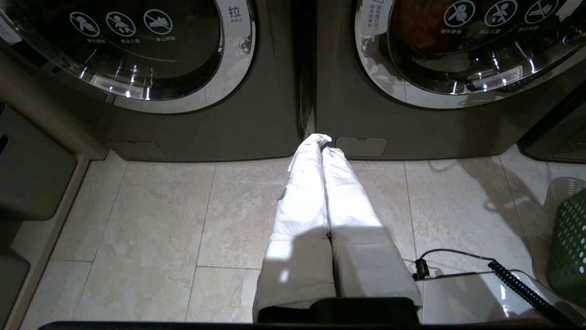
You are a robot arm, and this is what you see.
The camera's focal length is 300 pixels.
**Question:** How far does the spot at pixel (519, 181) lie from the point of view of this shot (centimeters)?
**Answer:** 100.3 centimeters.

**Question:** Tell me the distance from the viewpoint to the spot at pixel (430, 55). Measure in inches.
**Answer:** 26.1 inches.

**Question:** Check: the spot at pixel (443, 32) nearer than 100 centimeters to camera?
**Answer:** Yep.

